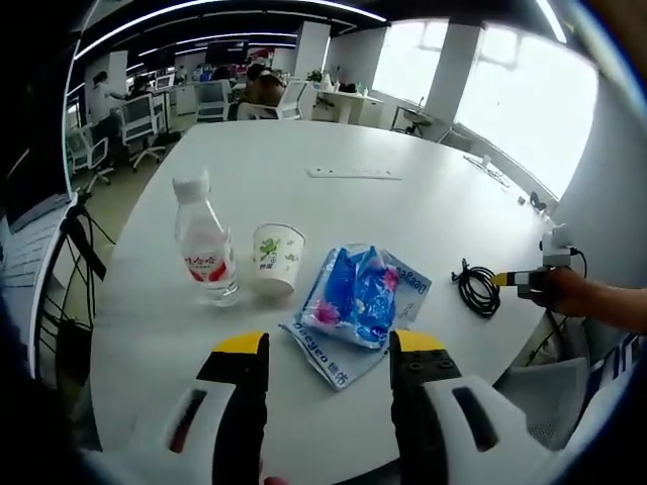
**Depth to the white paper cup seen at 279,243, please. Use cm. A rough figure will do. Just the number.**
26

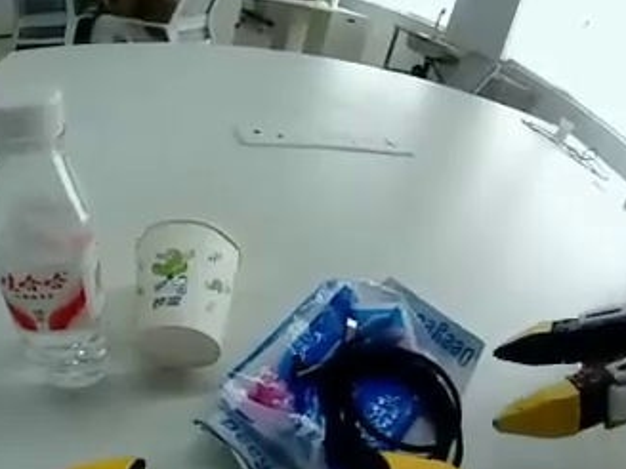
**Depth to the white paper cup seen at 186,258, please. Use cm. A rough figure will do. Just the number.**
24

